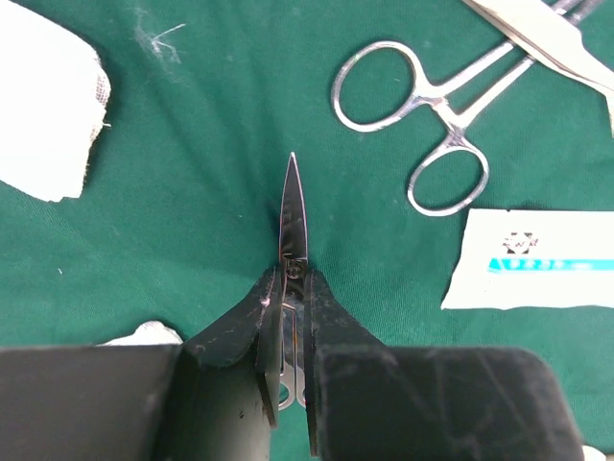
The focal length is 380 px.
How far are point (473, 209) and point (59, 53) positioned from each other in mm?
144

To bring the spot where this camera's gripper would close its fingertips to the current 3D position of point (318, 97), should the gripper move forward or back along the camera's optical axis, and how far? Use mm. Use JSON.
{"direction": "back", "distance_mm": 31}

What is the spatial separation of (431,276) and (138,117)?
0.405 ft

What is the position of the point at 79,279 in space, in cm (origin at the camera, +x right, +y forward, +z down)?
(-9.6, 15.5, 1.8)

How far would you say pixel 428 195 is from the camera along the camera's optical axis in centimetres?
13.5

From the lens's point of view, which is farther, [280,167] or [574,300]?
[574,300]

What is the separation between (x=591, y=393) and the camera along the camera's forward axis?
19.2cm

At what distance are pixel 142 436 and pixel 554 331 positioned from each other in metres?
0.188

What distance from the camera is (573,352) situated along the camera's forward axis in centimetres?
17.7

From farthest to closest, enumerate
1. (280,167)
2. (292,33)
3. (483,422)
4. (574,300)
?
(574,300) → (280,167) → (292,33) → (483,422)

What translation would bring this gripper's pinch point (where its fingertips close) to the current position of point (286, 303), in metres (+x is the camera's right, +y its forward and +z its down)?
(-0.004, 0.007, 0.012)

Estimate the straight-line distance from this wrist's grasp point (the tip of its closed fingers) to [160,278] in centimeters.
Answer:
5.6

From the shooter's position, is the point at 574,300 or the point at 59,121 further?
the point at 574,300

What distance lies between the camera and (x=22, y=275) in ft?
0.507

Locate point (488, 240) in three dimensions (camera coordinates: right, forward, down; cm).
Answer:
(6.9, 14.4, 0.2)

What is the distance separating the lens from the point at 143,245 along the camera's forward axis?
147 mm

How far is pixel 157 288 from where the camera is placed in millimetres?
158

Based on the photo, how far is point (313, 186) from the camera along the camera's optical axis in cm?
13.4

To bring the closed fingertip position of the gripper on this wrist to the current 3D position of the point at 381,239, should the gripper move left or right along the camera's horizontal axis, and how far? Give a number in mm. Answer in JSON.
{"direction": "right", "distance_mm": 34}

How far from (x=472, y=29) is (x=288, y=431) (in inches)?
8.19

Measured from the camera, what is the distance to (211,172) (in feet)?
0.431

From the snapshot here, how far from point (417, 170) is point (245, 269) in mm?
77

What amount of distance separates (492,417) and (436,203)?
0.115 meters

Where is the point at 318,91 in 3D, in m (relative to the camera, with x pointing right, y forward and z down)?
(0.003, 0.117, -0.045)

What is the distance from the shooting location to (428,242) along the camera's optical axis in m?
0.145

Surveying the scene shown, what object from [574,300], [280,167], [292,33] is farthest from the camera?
[574,300]

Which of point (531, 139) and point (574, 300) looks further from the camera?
point (574, 300)
